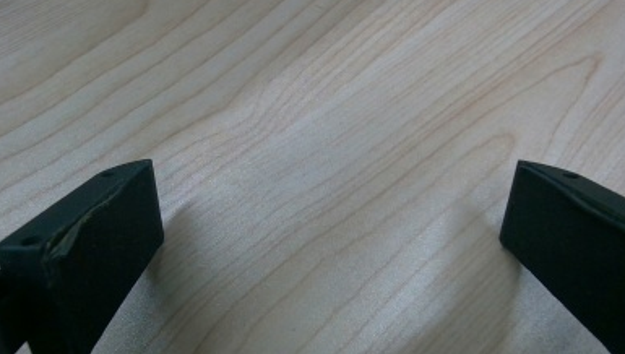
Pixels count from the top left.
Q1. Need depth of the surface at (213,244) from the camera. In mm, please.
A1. approximately 99 mm

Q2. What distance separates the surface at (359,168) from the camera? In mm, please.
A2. approximately 109 mm

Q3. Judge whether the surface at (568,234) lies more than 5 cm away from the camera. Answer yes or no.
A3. yes

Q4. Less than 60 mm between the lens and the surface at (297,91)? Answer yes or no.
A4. no

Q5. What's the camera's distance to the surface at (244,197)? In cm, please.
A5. approximately 10.5 cm

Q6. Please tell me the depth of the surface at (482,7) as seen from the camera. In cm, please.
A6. approximately 13.8 cm

